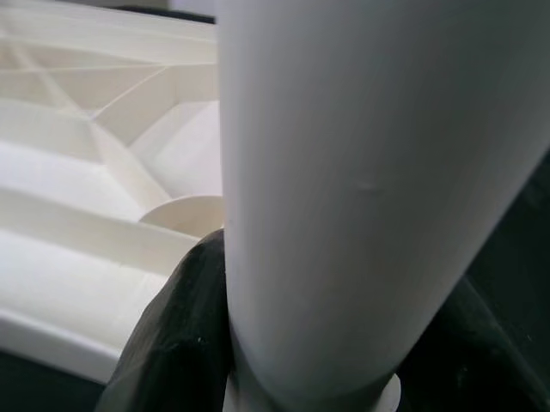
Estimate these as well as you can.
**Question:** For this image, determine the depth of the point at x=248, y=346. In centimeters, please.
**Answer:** 6.0 cm

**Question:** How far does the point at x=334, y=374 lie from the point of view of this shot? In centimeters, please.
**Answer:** 5.5 cm

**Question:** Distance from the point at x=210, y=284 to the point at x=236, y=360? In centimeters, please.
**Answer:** 1.5 cm

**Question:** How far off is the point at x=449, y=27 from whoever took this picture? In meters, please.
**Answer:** 0.039 m

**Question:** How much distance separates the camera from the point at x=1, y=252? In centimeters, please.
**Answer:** 16.3 cm

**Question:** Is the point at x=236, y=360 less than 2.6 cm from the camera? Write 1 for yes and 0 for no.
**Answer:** 0

